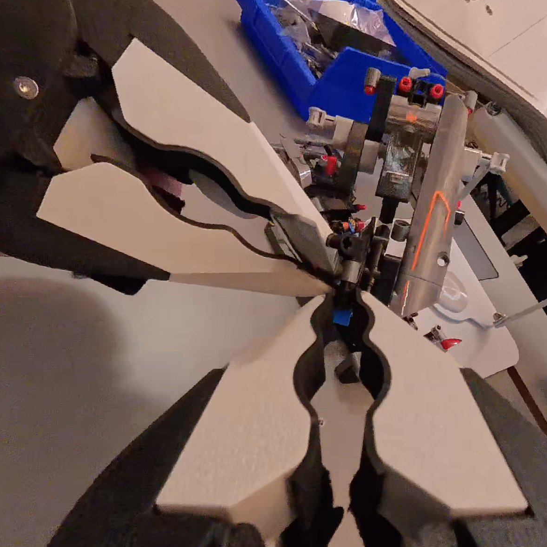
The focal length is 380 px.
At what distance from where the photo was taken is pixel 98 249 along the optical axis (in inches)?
5.33

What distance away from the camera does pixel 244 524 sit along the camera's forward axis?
5.6 centimetres

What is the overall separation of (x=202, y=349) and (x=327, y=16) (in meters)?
0.522

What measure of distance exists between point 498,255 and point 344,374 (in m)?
0.405

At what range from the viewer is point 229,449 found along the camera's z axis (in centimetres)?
7.1

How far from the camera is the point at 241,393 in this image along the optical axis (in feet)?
0.282

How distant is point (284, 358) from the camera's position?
0.096 metres

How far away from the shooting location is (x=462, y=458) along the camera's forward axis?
6.1cm

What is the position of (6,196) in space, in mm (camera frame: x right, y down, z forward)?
(-77, -20, 133)

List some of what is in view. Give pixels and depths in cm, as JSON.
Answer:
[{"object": "model", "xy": [422, 183], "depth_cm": 17.9}]

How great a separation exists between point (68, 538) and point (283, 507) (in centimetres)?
3.4

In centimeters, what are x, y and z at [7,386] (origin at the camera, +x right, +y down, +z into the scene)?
(-14.5, 6.7, 23.4)

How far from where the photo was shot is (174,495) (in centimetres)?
6.4

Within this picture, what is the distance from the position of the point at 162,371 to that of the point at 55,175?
0.536 feet

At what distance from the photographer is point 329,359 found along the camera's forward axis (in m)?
0.320
